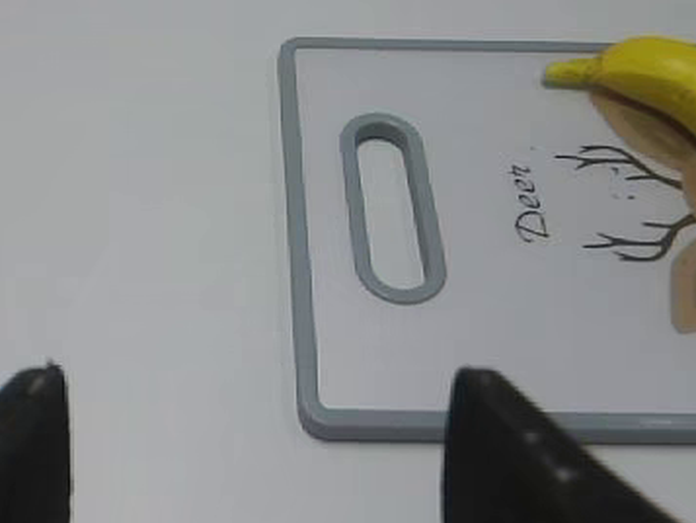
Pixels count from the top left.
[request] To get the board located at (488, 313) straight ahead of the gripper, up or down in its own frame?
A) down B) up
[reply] A
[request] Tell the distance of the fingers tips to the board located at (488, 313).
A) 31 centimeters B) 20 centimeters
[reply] A
